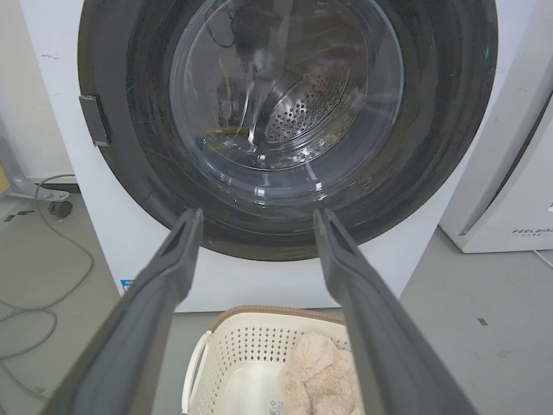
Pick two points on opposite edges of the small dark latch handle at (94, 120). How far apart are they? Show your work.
Physical size ≈ 6.2 cm
Endpoints: (88, 95), (101, 146)
Size in the image = √((101 - 88)² + (146 - 95)²) = 53 px
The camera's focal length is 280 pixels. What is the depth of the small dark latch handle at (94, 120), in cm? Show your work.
Depth = focal length · physical size / size in the image = 280 · 6.2 / 53 = 32.8 cm
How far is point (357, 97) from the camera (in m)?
0.42
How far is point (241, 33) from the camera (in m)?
0.35
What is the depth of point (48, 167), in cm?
96.7
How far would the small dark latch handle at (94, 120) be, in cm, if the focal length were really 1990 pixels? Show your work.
Depth = focal length · physical size / size in the image = 1990 · 6.2 / 53 = 232.8 cm
